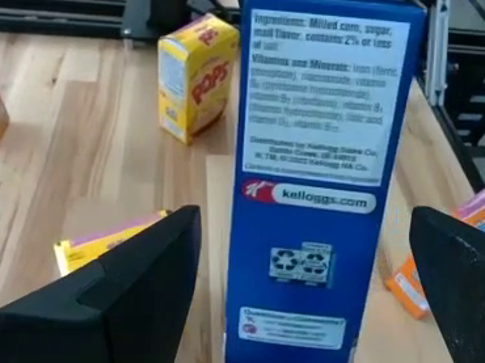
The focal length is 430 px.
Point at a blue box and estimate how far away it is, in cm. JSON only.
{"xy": [332, 29], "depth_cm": 9.8}
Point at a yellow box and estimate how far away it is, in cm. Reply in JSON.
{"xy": [198, 50], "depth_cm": 39.9}
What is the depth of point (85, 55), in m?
0.551
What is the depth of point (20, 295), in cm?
34.5
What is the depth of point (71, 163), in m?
0.439
